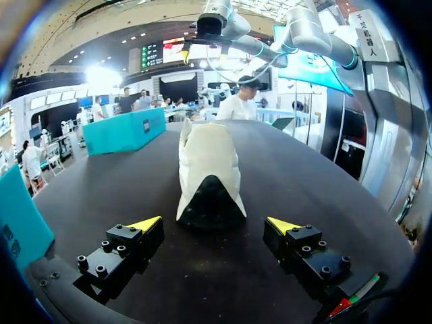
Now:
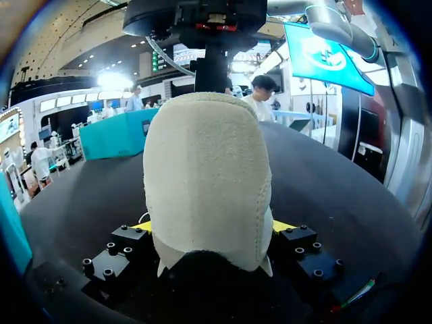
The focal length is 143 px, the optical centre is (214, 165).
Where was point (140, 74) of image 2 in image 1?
[128, 70]
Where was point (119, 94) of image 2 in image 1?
[108, 90]
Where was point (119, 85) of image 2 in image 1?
[108, 81]
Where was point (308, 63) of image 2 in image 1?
[295, 65]
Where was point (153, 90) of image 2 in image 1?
[142, 87]
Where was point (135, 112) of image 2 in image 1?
[138, 112]
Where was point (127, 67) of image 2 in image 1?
[116, 63]
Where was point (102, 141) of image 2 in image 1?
[106, 137]
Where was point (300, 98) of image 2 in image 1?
[287, 96]
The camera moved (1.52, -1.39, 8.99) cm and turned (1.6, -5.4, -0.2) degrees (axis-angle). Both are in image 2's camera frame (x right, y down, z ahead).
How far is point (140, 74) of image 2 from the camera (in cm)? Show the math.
Match in image 1: (128, 70)
Lens distortion: too large to triangulate
Estimated depth ≈ 467.5 cm
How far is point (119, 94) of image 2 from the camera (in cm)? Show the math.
Match in image 1: (108, 90)
Lens distortion: too large to triangulate
Estimated depth ≈ 453.8 cm
